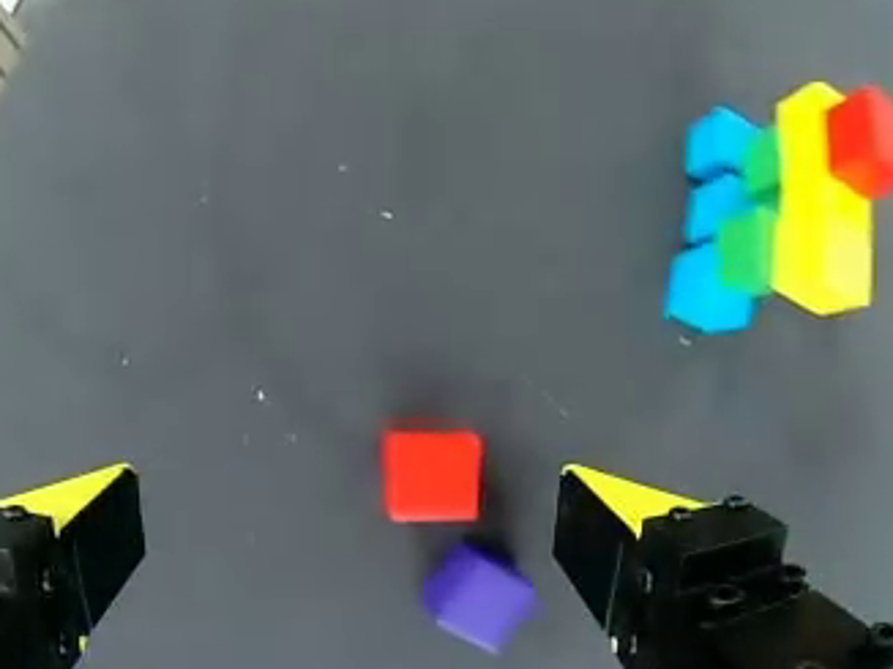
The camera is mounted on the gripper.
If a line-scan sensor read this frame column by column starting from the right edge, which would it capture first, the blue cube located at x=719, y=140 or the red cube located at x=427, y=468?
The blue cube
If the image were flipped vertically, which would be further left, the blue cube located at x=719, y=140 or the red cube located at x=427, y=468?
The red cube
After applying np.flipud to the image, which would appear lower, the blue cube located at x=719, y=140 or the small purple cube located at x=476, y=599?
The blue cube
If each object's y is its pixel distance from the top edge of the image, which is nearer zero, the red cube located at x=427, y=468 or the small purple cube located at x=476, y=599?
The red cube
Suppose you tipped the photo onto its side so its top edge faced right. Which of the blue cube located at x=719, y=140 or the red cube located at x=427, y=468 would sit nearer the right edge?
The blue cube
